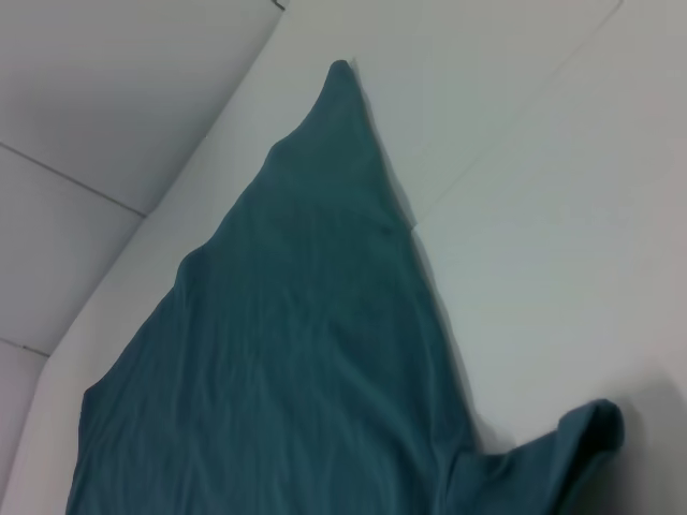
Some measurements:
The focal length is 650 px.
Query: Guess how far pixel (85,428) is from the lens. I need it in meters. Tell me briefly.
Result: Pixel (85,428) has a depth from the camera of 0.76 m.
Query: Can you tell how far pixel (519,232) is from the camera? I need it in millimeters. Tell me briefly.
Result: From the viewpoint of this photo, pixel (519,232) is 312 mm away.
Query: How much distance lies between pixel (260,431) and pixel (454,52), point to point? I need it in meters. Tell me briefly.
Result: distance from pixel (260,431) to pixel (454,52) is roughly 0.29 m
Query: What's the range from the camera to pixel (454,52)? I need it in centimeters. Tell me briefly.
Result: In camera coordinates, pixel (454,52) has a depth of 44 cm.
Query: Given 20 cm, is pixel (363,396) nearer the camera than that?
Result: no
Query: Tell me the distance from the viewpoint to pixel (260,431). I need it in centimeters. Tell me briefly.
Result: Seen from the camera, pixel (260,431) lies at a depth of 43 cm.
